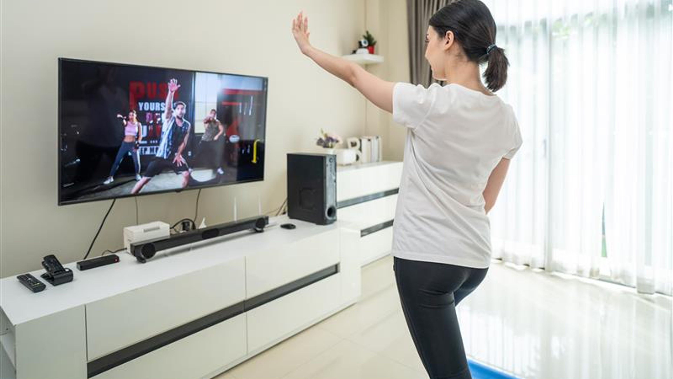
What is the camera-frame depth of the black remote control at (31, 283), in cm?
187.4
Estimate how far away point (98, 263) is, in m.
2.119
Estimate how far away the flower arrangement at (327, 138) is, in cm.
367.4
